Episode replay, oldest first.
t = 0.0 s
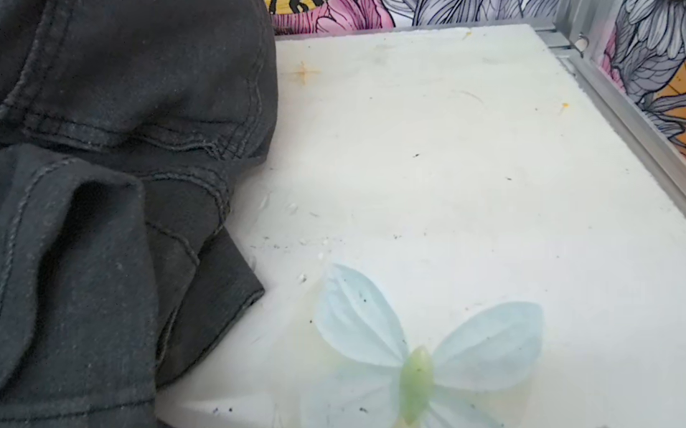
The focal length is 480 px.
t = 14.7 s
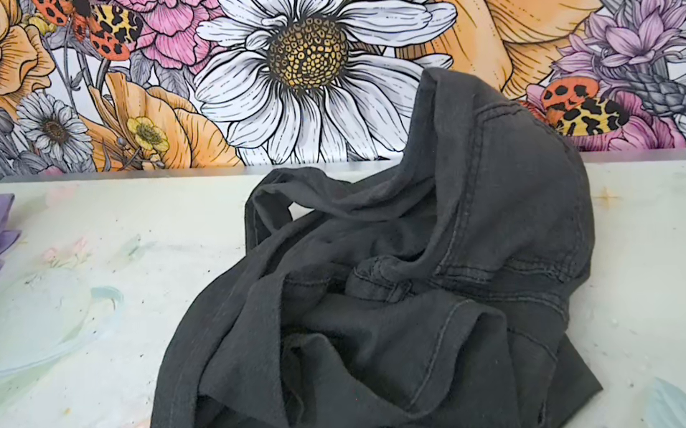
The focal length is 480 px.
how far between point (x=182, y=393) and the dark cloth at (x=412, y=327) Approximately 14.8 cm.
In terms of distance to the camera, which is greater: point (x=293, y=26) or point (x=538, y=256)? Point (x=293, y=26).
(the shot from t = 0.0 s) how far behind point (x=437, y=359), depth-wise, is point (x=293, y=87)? Approximately 14.1 cm.
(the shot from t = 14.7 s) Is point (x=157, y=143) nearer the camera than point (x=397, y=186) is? No.
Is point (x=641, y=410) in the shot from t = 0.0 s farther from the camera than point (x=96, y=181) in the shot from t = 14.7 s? No.
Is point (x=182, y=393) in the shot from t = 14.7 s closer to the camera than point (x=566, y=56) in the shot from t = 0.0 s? Yes.
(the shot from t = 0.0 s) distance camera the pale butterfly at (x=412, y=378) Approximately 20.7 cm.
